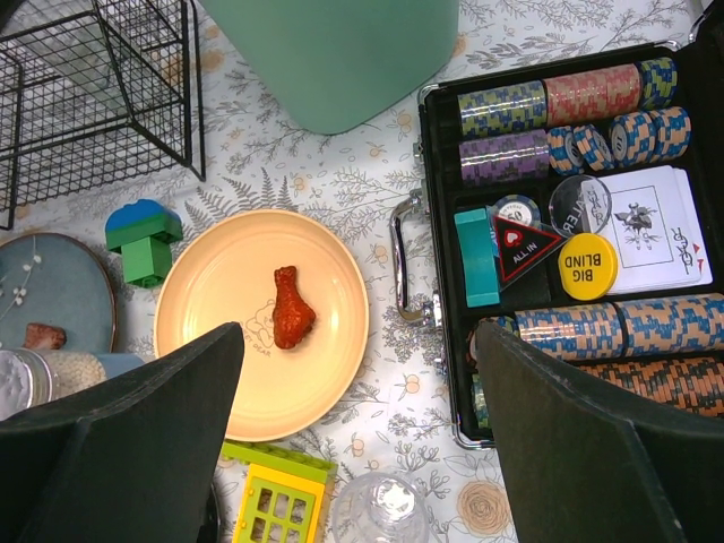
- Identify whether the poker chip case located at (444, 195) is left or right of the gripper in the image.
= right
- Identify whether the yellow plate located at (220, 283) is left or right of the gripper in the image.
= left
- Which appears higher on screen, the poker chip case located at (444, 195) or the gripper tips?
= the poker chip case located at (444, 195)
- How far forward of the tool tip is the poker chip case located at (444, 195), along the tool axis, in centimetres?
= 19.8
